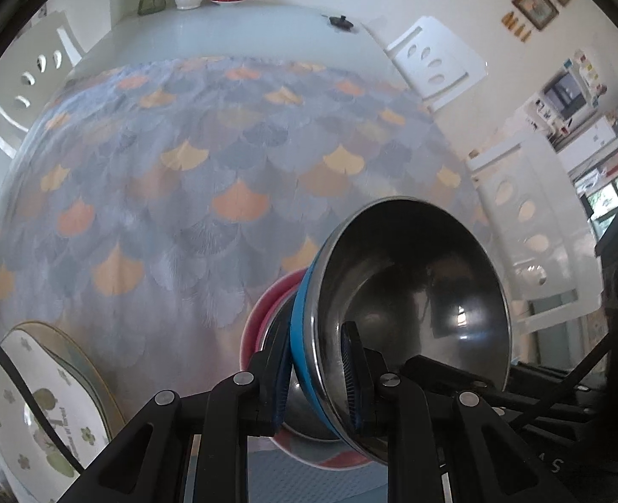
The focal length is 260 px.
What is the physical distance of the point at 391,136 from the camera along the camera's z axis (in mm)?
366

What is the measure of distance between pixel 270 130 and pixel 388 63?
1.508 ft

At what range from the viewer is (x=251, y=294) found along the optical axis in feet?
0.73

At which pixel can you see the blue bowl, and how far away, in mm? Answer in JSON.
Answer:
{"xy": [405, 319], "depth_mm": 150}

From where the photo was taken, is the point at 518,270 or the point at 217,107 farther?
the point at 518,270

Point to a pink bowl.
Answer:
(269, 310)

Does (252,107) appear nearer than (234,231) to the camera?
No

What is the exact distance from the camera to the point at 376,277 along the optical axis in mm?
149

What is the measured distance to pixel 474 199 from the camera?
0.37 m

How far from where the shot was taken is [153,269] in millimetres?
206

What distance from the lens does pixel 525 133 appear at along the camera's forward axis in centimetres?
33.5

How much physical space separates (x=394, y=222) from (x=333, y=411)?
99 millimetres

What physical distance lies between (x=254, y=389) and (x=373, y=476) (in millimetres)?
228

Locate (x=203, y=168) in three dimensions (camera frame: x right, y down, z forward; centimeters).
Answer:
(-11.5, -9.1, 25.7)

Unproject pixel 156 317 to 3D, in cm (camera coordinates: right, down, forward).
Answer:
(-13.2, 5.5, 19.2)

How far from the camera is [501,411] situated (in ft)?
0.20

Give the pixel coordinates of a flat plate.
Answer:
(64, 403)

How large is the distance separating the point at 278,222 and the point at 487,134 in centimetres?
48.5

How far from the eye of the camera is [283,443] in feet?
0.41

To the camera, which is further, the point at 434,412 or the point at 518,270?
the point at 518,270
